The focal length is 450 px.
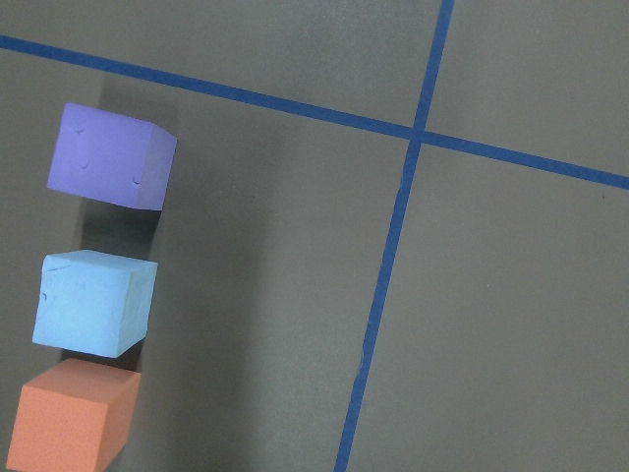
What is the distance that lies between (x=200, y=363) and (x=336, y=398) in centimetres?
11.7

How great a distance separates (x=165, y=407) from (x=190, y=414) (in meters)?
0.021

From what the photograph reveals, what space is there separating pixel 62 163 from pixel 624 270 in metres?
0.446

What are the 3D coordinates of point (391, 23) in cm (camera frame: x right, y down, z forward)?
(6.3, -17.2, 36.8)

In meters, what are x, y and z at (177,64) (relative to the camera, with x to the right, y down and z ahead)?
(-0.111, -0.137, 0.366)

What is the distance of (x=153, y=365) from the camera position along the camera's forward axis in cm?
37.6

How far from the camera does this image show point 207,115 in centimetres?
36.8

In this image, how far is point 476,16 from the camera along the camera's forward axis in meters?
0.370

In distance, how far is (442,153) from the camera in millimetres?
374

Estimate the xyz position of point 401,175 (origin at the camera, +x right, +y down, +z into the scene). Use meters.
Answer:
(0.072, -0.048, 0.374)

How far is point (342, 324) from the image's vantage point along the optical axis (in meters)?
0.378

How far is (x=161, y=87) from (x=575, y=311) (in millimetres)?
390

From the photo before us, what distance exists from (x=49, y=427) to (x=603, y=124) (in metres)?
0.479

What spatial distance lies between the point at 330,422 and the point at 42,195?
0.302m

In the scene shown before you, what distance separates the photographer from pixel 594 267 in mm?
381

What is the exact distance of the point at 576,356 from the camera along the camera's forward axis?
1.258ft

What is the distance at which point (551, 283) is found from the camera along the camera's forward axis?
0.380m

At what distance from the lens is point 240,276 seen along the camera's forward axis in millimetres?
374
